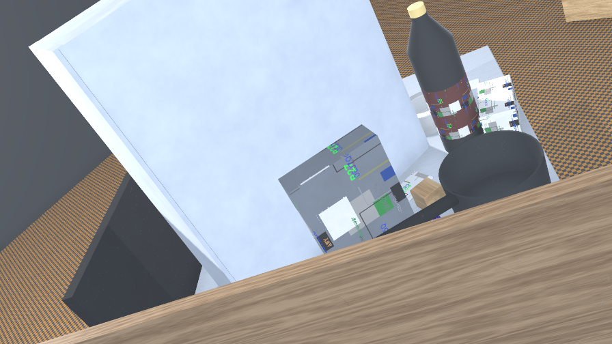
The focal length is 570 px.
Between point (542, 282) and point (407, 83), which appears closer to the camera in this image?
point (542, 282)

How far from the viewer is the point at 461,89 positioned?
1.066 metres

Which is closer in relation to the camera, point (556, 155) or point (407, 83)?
point (407, 83)

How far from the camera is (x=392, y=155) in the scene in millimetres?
1152

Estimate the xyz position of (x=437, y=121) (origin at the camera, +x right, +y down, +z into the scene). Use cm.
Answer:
(25.8, -10.0, 111.9)

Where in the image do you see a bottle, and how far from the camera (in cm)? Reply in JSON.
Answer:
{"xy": [442, 78], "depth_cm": 104.5}

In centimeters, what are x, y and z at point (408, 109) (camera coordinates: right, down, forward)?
(20.8, -12.6, 115.2)

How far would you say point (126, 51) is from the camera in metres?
0.801

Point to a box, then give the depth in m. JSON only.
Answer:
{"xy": [348, 192], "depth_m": 0.931}

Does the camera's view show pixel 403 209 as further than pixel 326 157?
Yes

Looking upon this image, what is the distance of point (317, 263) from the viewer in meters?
0.614

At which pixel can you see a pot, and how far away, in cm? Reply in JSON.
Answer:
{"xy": [485, 173], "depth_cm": 104.9}

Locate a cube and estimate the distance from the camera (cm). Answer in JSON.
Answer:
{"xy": [427, 192], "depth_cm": 103.3}

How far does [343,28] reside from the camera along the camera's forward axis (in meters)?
1.013

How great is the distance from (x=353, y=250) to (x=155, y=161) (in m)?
0.390

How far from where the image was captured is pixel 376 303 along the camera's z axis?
0.635m

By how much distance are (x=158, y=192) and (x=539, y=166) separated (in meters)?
0.594

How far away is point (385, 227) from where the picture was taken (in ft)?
3.242

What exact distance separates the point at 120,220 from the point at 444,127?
2.089 ft

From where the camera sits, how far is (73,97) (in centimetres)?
88.9

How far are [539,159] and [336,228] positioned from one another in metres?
0.359
